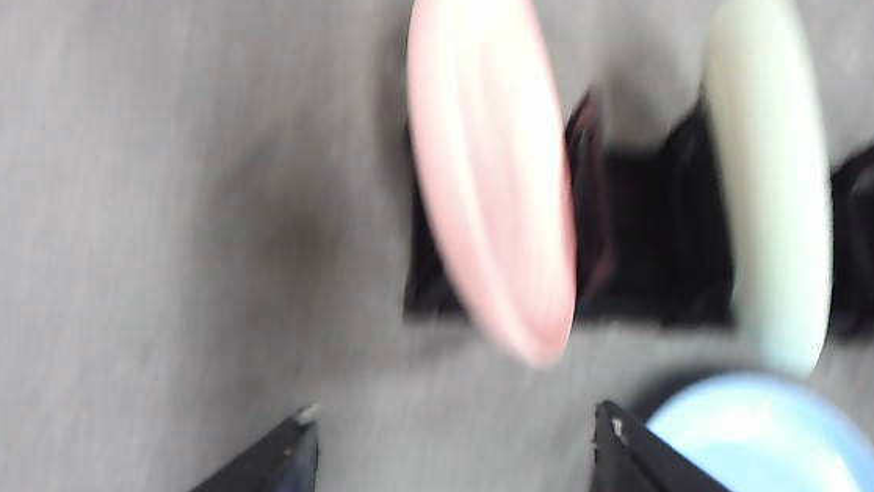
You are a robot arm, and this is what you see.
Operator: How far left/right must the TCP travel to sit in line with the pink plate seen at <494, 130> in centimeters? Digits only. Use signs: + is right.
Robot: 1.6
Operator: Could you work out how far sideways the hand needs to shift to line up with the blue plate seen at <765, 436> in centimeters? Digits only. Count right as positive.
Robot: 18.3
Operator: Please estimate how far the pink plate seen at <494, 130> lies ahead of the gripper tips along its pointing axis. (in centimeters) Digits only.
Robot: 22.9
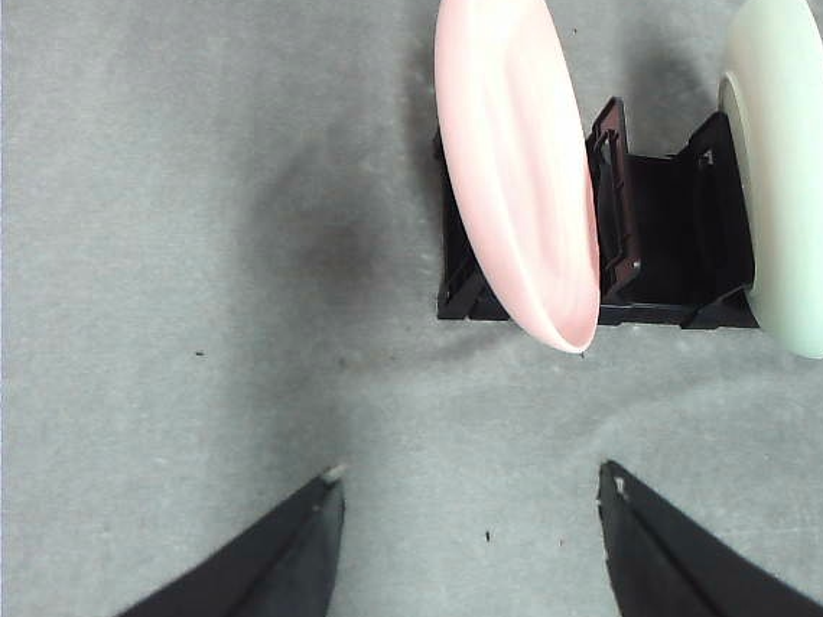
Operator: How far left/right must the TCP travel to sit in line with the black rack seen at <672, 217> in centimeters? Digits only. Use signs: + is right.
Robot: 13.1
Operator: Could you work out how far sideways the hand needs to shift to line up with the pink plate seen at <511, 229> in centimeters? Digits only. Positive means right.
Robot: 1.4
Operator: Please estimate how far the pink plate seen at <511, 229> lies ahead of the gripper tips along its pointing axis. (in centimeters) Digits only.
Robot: 13.9
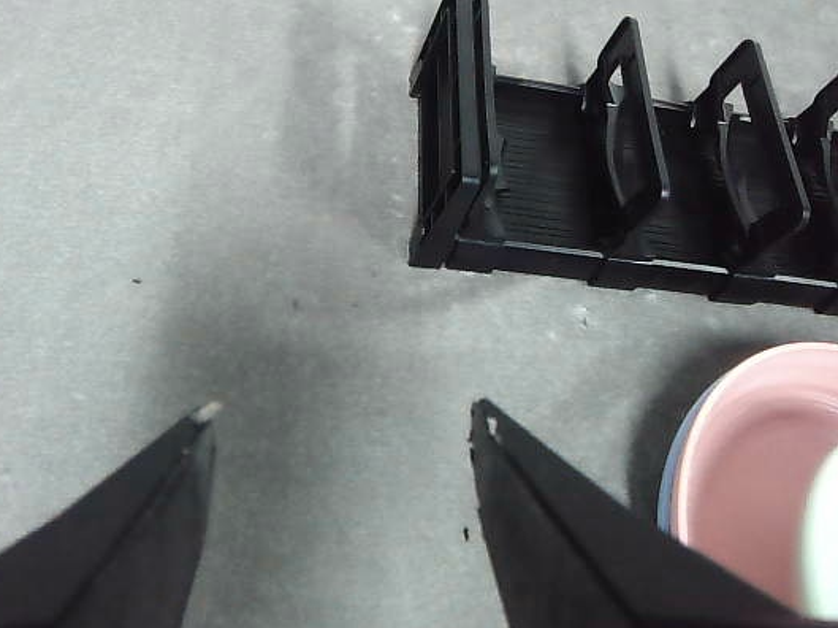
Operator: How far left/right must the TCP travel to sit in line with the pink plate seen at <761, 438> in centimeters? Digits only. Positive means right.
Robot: 19.6
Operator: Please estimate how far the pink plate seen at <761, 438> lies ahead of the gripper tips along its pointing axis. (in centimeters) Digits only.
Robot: 18.4
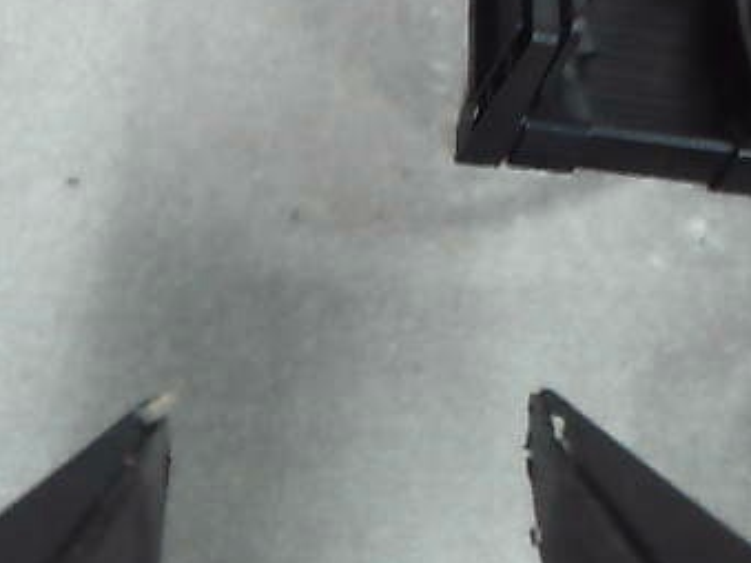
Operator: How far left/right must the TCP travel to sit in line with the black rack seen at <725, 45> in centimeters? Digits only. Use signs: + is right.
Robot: 14.0
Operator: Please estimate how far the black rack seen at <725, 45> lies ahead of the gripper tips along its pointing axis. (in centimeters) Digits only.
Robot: 27.1
